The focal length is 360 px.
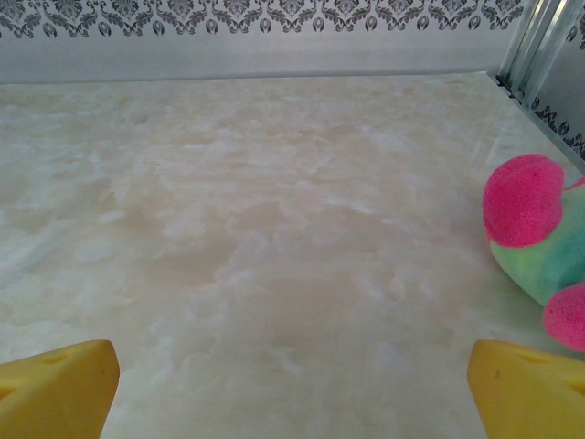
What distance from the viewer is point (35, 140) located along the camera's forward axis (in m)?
0.32

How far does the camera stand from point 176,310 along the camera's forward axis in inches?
7.85

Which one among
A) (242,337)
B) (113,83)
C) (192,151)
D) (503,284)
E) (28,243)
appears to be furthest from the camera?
(113,83)

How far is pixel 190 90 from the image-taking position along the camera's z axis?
38.3 cm

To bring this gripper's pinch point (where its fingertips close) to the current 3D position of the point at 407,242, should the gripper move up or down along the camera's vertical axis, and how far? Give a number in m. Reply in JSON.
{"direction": "up", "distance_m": 0.023}

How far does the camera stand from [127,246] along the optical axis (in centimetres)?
23.2

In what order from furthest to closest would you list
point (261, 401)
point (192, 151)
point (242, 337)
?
point (192, 151), point (242, 337), point (261, 401)

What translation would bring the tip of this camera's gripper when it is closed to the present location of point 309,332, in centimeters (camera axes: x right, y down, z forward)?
(0.8, 2.2, 9.7)

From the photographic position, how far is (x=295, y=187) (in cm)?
27.3

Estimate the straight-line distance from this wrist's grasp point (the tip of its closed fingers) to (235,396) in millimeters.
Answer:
92

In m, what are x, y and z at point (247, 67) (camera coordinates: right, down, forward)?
(-0.054, -0.187, 0.429)

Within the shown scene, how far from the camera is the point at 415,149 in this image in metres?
0.31

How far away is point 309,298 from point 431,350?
0.227ft

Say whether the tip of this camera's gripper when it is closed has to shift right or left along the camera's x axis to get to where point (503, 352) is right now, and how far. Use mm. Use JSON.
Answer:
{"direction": "right", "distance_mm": 47}

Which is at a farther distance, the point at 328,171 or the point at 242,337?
the point at 328,171

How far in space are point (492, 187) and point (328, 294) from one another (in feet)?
0.34

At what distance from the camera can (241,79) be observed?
402mm

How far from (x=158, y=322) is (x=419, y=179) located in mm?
210

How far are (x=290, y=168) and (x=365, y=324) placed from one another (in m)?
0.14

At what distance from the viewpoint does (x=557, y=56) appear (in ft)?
1.30

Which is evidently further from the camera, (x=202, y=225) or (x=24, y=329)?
(x=202, y=225)

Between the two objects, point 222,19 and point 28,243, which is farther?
point 222,19

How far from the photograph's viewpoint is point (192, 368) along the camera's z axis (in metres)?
0.18

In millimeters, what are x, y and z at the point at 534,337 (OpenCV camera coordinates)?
(127, 60, 187)

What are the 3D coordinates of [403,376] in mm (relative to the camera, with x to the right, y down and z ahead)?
(54, 74, 174)

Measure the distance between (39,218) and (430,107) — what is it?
1.153ft

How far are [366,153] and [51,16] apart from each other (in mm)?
372
